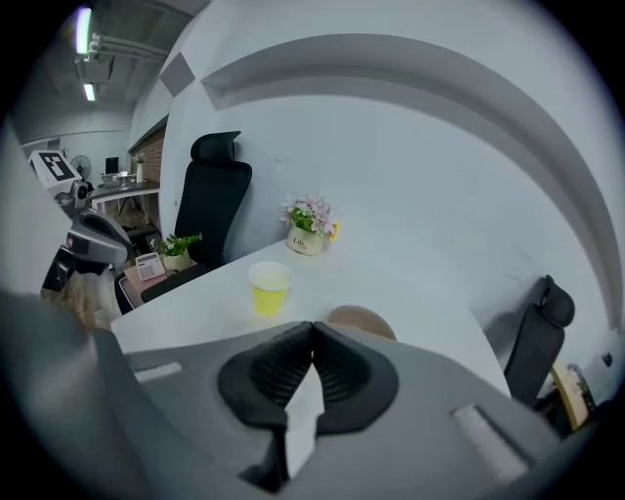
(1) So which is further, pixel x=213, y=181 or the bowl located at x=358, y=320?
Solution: pixel x=213, y=181
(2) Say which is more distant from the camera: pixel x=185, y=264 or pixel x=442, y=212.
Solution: pixel x=185, y=264
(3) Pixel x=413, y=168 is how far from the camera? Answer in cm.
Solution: 36.7 cm
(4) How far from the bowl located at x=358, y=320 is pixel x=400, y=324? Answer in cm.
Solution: 13.8 cm
